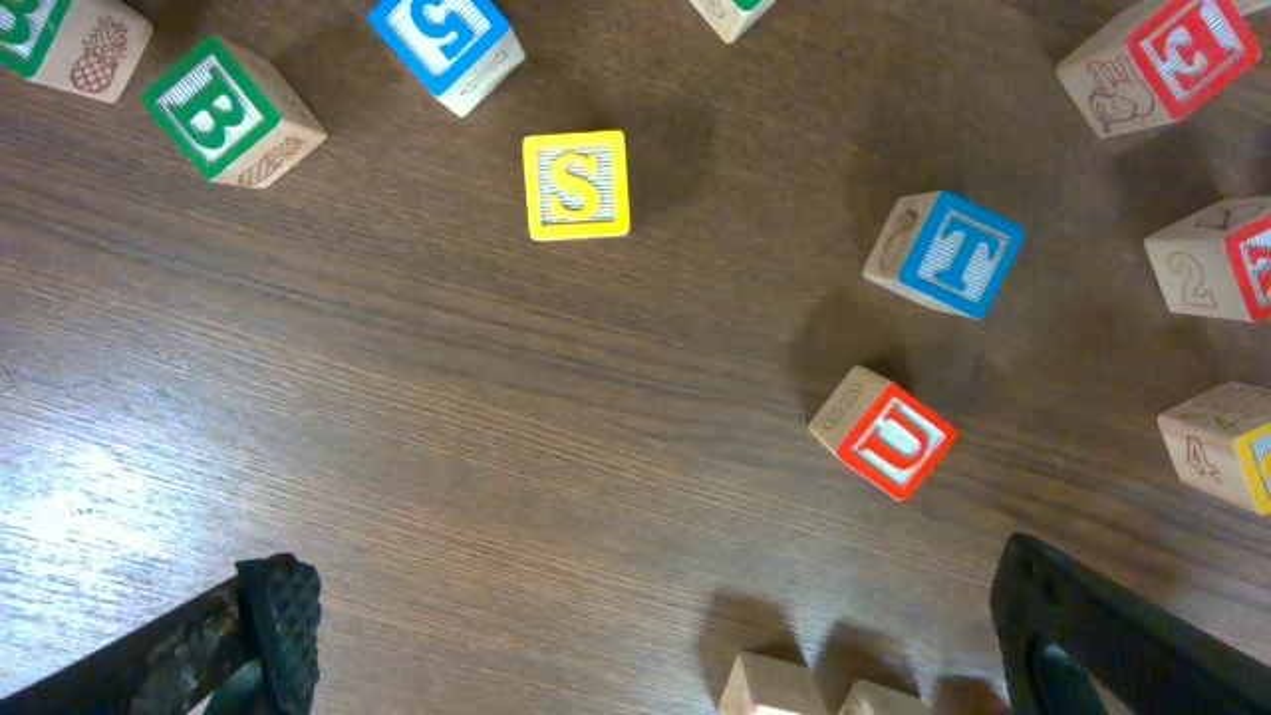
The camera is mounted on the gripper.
Question: Reading the picture like a line of English text, which of the block near <227, 108> or the cube near <946, 249> would you reach first?
Answer: the block

Question: To give the block near <227, 108> more sideways clearance from the cube near <946, 249>, which way should the block near <227, 108> be slid in the image, right or left?
Answer: left

